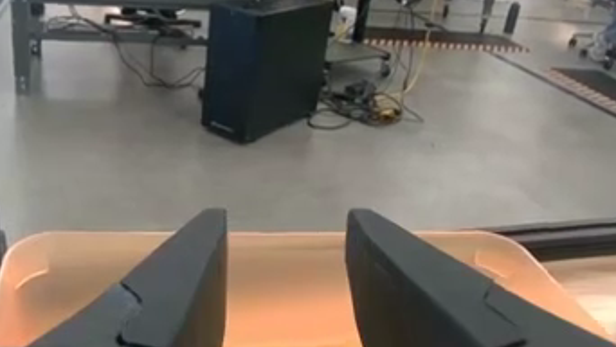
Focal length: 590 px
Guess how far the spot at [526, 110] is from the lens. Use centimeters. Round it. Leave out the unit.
332
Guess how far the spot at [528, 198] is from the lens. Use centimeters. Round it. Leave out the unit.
241
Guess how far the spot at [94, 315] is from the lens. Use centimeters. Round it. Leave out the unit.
6
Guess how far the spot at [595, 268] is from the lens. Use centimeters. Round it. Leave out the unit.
44
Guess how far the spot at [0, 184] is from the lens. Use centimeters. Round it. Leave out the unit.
186
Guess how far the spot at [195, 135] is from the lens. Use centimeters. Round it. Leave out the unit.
242
